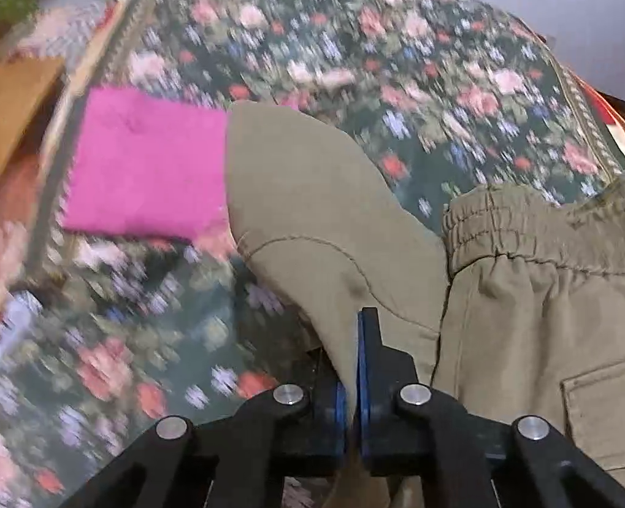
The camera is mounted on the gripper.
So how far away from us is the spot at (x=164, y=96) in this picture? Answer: Roughly 38.8 centimeters
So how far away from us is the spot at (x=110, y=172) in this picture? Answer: Roughly 32.0 centimeters
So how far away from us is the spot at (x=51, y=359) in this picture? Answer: Roughly 23.0 centimeters
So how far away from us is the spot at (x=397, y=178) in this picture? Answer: Roughly 28.2 centimeters
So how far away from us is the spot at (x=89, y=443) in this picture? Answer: Roughly 20.8 centimeters
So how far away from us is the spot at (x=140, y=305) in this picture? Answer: Roughly 29.9 centimeters
